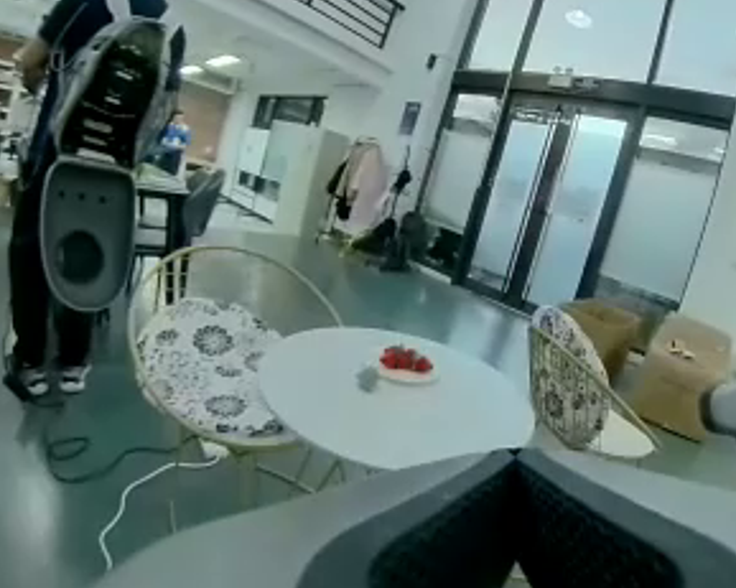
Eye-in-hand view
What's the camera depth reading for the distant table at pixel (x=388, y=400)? 0.64 m
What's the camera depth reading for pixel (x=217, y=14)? 3.84 m
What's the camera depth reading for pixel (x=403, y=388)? 0.69 m
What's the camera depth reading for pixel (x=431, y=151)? 4.79 m
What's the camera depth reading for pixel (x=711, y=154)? 2.45 m
